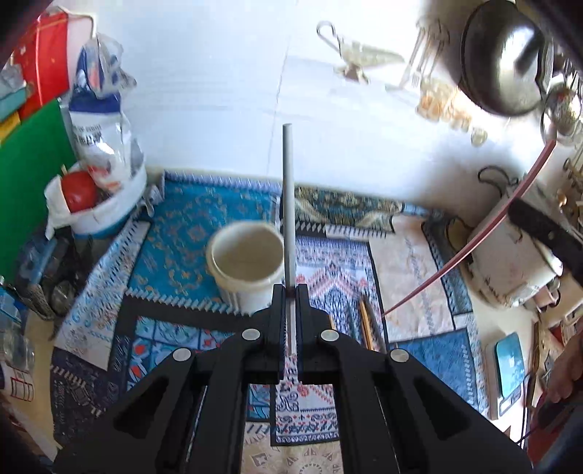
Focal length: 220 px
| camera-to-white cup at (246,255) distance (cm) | 26.9 |
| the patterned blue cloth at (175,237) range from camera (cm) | 33.8 |
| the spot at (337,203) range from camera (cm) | 41.3 |
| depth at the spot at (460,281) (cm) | 39.3 |
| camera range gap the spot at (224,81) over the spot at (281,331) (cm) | 17.8 |
